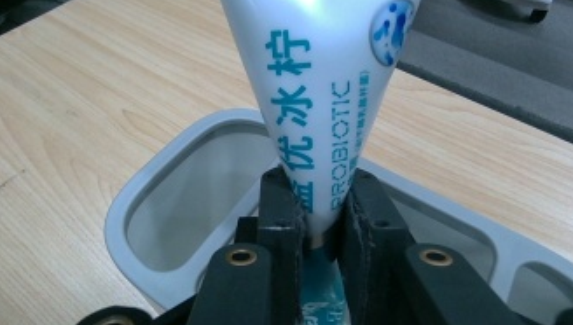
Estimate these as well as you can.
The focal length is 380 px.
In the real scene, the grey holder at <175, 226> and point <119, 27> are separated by 11.2 inches, point to point.
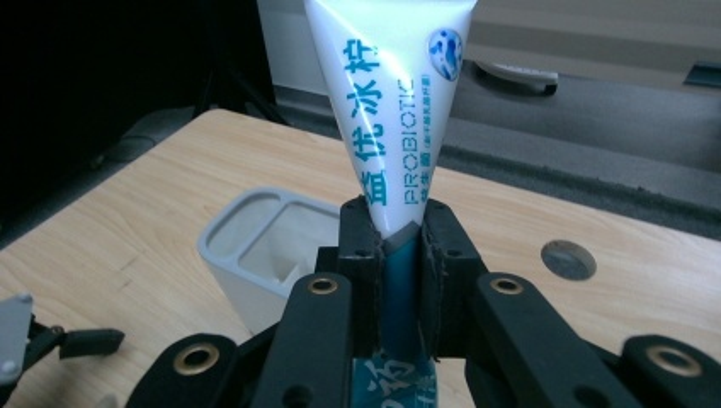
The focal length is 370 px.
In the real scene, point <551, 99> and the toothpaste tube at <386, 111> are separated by 71.9 inches, point to point.
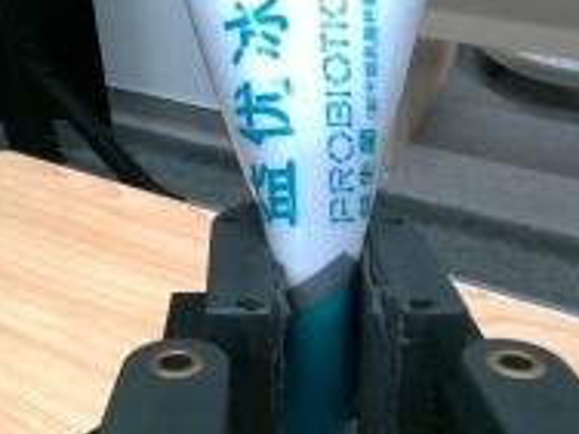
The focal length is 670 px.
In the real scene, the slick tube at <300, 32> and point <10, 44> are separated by 53.6 inches, point to point.
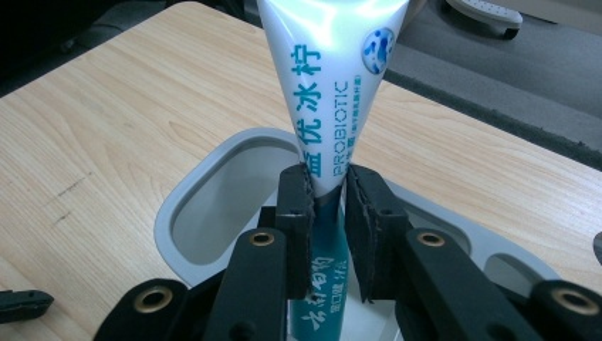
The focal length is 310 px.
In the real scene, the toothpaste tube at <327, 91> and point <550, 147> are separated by 52.2 inches, point to point.
